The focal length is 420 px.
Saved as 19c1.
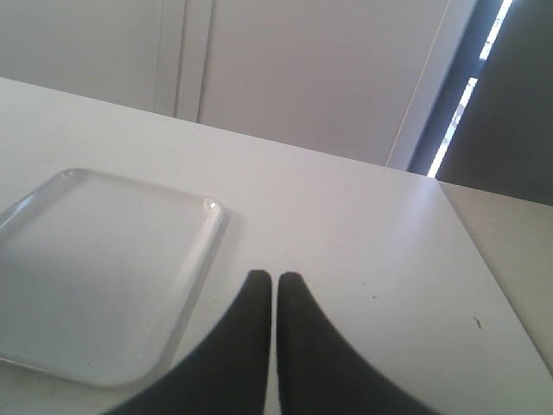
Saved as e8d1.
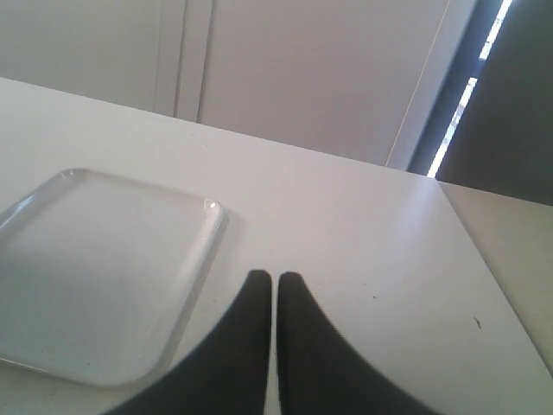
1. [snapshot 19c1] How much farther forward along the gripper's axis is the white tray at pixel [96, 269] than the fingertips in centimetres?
23.7 centimetres
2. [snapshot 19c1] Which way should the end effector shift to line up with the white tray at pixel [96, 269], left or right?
left
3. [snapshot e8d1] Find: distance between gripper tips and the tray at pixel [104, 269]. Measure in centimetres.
31.2 centimetres
